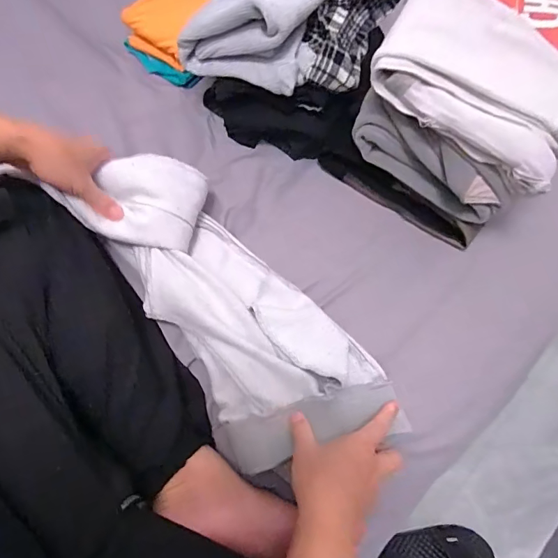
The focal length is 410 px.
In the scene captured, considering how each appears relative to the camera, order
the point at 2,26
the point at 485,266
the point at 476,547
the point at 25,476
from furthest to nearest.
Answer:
the point at 2,26, the point at 476,547, the point at 485,266, the point at 25,476

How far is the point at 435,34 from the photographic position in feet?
1.57

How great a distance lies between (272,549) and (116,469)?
0.547 feet

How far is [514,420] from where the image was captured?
3.490ft

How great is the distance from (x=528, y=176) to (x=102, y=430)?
51.3 centimetres

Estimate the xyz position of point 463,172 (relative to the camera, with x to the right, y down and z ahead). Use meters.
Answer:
(0.215, -0.124, 0.498)

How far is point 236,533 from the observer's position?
392mm

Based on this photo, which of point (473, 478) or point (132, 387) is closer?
point (132, 387)

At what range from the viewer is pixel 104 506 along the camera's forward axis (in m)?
0.36

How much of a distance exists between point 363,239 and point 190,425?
1.088ft

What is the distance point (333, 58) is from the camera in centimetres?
51.3

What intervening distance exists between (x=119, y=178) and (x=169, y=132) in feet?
0.62

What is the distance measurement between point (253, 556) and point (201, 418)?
14.9 centimetres

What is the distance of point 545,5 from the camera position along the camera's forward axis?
0.70m

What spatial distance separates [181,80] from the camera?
2.182 ft

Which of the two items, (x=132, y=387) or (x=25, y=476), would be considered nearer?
(x=25, y=476)

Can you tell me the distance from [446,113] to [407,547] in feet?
2.70

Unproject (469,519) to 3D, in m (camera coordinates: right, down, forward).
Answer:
(0.405, 0.515, 0.884)

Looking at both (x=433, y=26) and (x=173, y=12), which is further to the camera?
(x=173, y=12)

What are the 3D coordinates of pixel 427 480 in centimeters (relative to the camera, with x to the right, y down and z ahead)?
(17.3, 23.7, 48.4)

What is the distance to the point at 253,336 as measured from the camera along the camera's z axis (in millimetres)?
456

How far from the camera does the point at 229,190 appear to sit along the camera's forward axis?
59.4 cm

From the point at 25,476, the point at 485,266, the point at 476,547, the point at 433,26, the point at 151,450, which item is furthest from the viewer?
the point at 476,547
